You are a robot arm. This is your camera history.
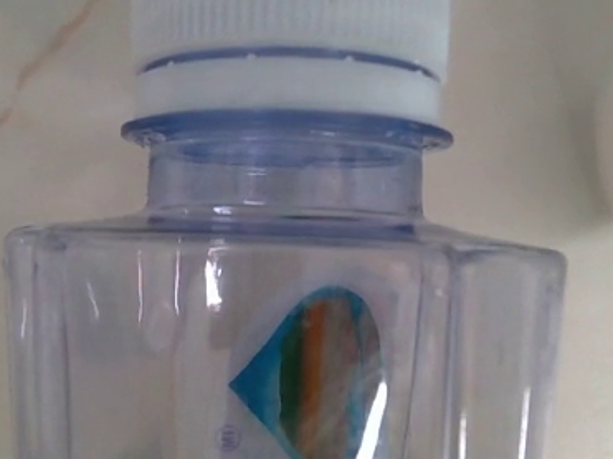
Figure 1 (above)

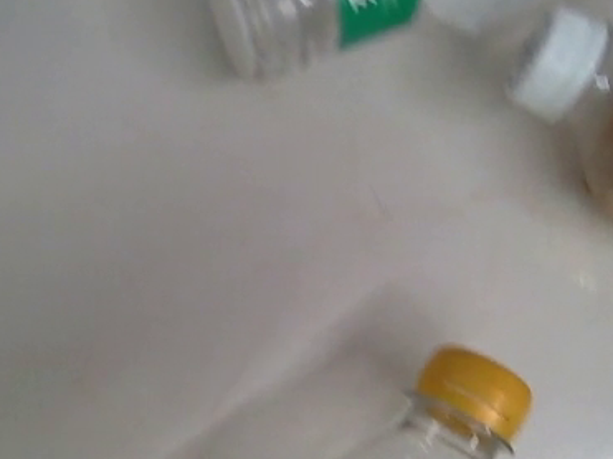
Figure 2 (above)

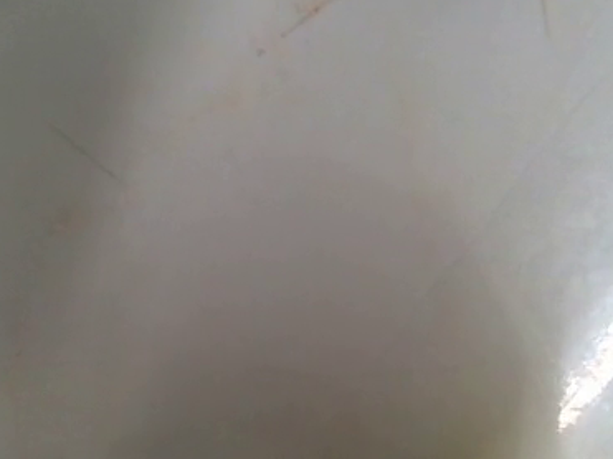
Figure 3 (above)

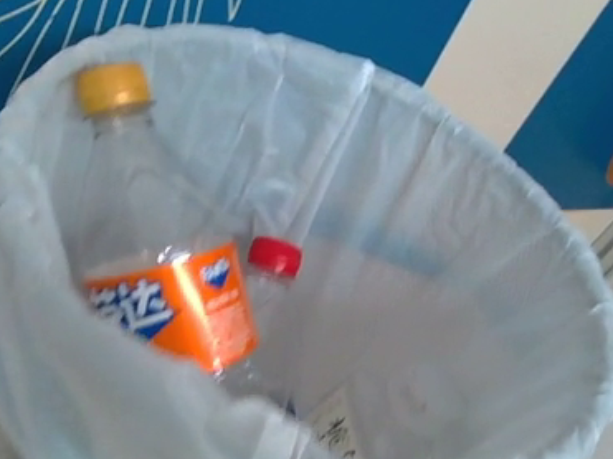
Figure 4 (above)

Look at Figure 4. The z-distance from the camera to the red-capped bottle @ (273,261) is 0.388 m.
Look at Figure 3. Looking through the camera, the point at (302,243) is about 0.091 m away.
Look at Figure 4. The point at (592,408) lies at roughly 0.232 m from the camera.
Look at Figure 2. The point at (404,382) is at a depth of 0.215 m.
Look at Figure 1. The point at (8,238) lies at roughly 0.118 m from the camera.
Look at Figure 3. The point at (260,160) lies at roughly 0.089 m from the camera.
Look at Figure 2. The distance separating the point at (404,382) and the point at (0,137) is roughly 0.158 m.
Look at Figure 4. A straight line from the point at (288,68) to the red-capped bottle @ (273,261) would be 0.110 m long.
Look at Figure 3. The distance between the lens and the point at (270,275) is 0.092 m.
